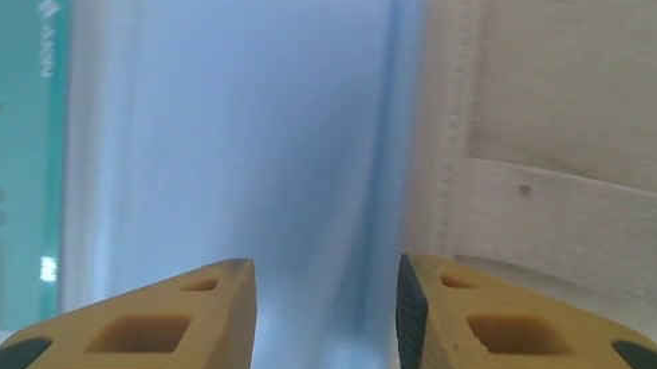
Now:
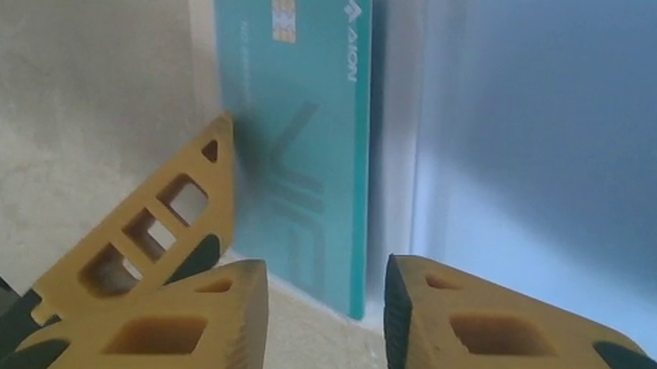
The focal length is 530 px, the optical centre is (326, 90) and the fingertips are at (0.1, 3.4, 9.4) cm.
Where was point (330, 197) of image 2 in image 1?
[15, 204]
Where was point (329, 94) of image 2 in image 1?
[16, 93]
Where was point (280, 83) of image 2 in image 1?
out of view
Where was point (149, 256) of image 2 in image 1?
out of view
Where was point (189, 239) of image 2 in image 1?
out of view
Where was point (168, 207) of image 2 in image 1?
out of view
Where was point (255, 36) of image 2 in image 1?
out of view
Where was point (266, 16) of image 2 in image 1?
out of view
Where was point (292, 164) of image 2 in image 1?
out of view
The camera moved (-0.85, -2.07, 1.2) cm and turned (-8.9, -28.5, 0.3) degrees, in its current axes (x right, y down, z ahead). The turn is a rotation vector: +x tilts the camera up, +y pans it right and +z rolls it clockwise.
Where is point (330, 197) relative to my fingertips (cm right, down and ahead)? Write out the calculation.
In image 1: (15, 204)
Lens distortion: small
With the camera's turn undone = (15, 204) rotated by (8.9, 28.5, -0.3) degrees = (312, 110)
Shift in y = 110 - 197 = -87 px
Pixels from centre = 110 - 90 = 20 px
Depth = (focal length · move down - pixels from centre · move ahead) / shift = (530 · (-2.07) - 20 · 1.2) / (-87) = (-1097.1 - 24) / (-87) = -1121.1 / (-87) = 12.9 cm
Right of the camera = (x - centre x) · depth / focal length = (330 - 326) · 12.9 / 530 = 0.1 cm
Down from the camera = (y - centre y) · depth / focal length = (197 - 90) · 12.9 / 530 = 2.6 cm
Offset = (right, down, depth) - fingertips = (0.1, 2.6, 12.9) - (0.1, 3.4, 9.4) = (0.0, -0.8, 3.5) cm
Between the fingers? no
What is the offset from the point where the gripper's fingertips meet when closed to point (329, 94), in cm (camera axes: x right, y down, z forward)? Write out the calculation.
In image 1: (16, 93)
Lens distortion: small
With the camera's turn undone = (16, 93) rotated by (8.9, 28.5, -0.3) degrees = (308, 15)
Shift in y = 15 - 94 = -79 px
Pixels from centre = 15 - 90 = -75 px
Depth = (focal length · move down - pixels from centre · move ahead) / shift = (530 · (-2.07) - (-75) · 1.2) / (-79) = (-1097.1 - (-90)) / (-79) = -1007.1 / (-79) = 12.7 cm
Right of the camera = (x - centre x) · depth / focal length = (329 - 326) · 12.7 / 530 = 0.1 cm
Down from the camera = (y - centre y) · depth / focal length = (94 - 90) · 12.7 / 530 = 0.1 cm
Offset = (right, down, depth) - fingertips = (0.1, 0.1, 12.7) - (0.1, 3.4, 9.4) = (0.0, -3.3, 3.3) cm
Between the fingers? no
